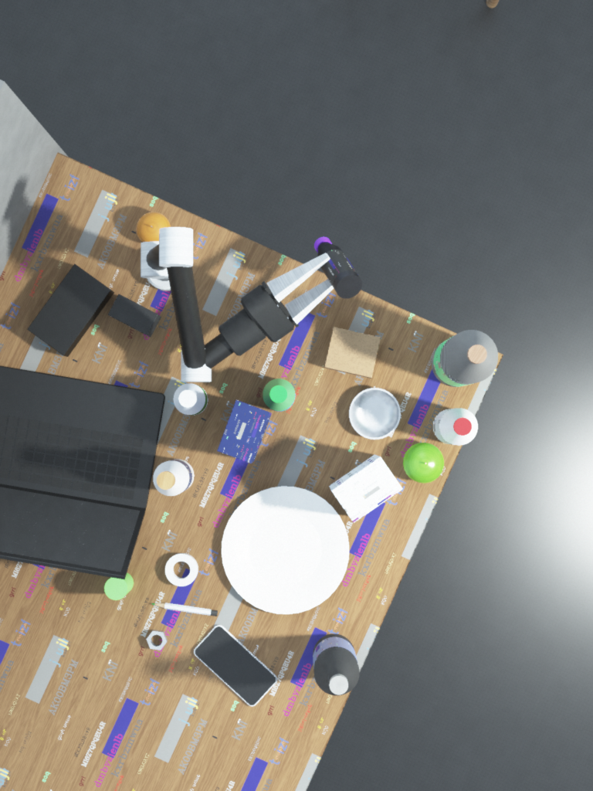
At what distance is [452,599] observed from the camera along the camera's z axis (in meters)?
3.456

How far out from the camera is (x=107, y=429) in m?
2.559

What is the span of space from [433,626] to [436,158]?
1139 mm

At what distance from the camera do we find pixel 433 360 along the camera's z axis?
2.531 m

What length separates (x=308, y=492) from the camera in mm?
2549

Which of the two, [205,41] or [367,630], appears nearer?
[367,630]

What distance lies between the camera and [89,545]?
2.446 meters

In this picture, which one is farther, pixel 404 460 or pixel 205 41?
pixel 205 41

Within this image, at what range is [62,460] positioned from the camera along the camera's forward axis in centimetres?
255.7

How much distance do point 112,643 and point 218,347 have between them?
0.572 meters

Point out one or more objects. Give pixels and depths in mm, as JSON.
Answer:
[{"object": "box", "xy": [70, 310], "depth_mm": 2526}]

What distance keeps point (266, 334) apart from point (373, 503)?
346 mm

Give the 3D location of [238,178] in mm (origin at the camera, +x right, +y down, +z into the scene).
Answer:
(-140, -531, 3478)

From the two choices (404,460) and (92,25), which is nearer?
(404,460)

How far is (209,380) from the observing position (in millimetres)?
2477

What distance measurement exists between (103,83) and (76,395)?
1199 mm

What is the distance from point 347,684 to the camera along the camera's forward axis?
2.261 m

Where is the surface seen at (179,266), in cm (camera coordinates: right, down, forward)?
(-18.3, -20.1, 222.8)
